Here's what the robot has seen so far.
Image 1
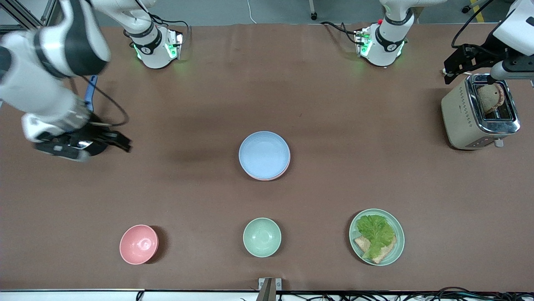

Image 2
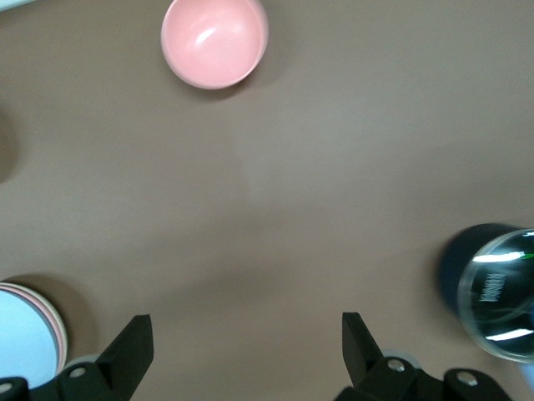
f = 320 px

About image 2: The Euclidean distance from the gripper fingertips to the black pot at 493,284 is 15 inches.
